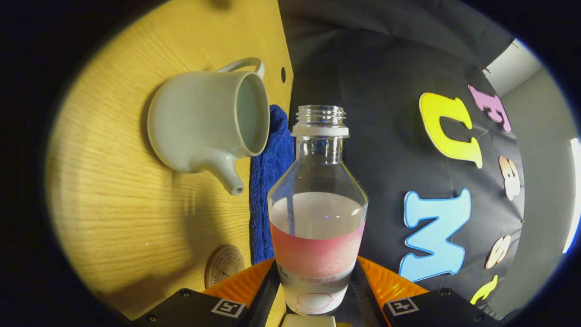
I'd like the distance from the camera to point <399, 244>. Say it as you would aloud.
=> Forty centimetres.
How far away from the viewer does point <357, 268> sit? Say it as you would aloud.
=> Ten centimetres.
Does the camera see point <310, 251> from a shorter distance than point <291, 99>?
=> Yes.
